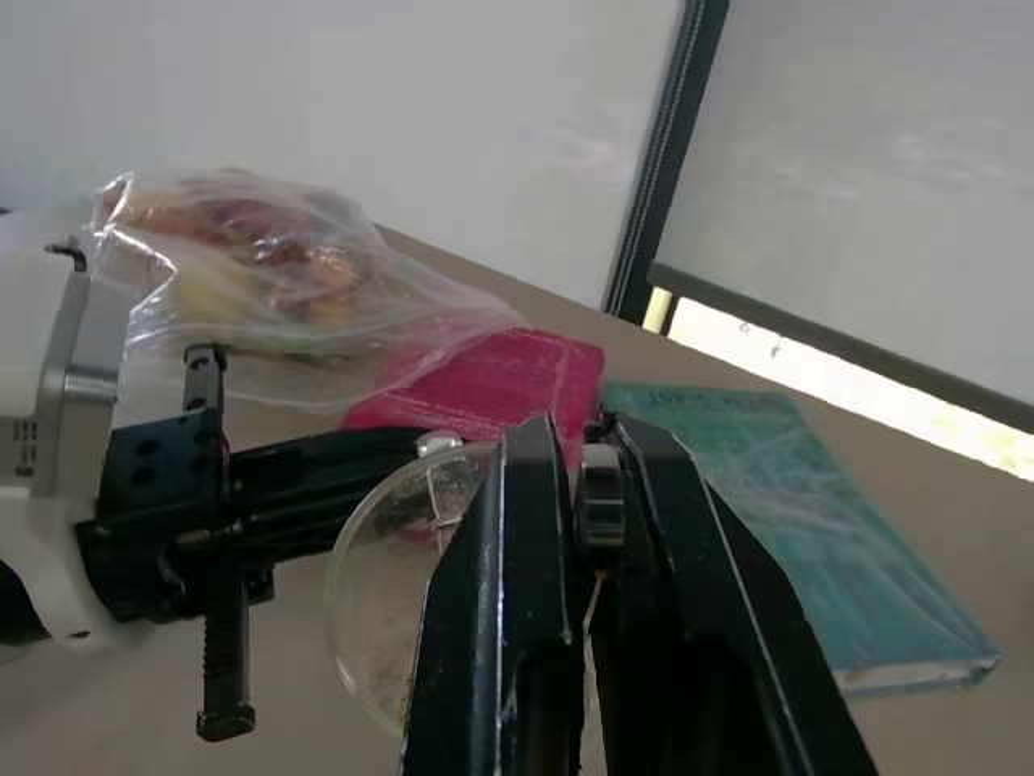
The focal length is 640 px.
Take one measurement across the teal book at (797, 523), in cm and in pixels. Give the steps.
Real span ~ 24.7 cm
Opposite edges: (682, 386), (936, 688)
Span in the image = sqrt((936 - 682)**2 + (688 - 386)**2) = 395 px
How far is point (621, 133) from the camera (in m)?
0.769
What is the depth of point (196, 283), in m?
0.386
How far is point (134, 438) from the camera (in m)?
0.183
